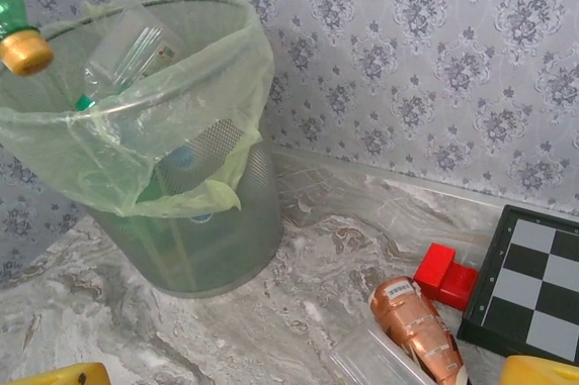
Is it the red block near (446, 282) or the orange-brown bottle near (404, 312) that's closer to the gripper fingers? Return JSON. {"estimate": "orange-brown bottle"}
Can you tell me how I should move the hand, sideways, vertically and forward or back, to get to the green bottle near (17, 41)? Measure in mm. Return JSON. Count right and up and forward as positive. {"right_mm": -184, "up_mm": 74, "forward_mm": 212}
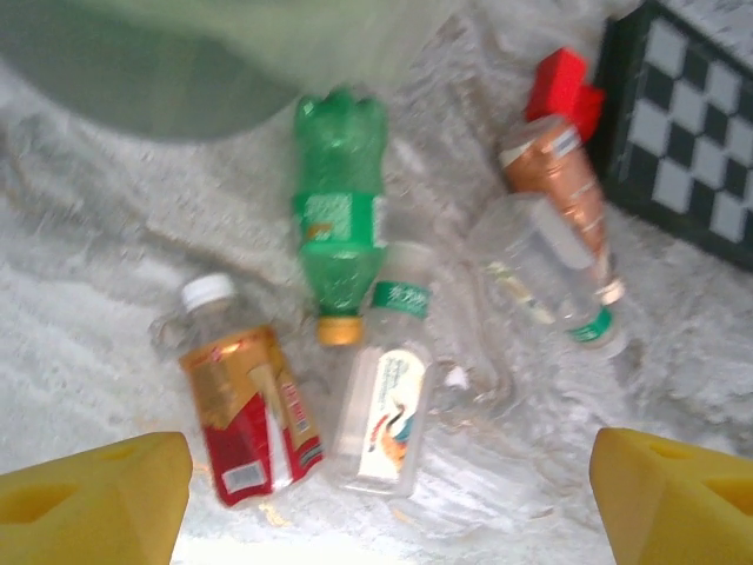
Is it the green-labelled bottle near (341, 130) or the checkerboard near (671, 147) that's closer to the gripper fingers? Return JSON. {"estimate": "green-labelled bottle"}
